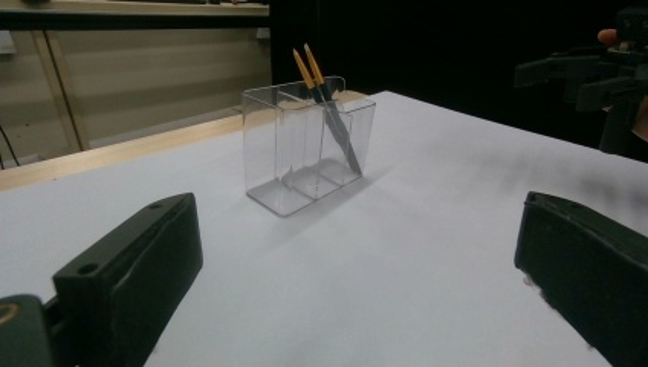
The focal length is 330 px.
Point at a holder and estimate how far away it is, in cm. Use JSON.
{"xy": [304, 135], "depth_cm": 26.9}
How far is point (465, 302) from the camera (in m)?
0.234
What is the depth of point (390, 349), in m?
0.197
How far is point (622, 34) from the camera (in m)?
0.334
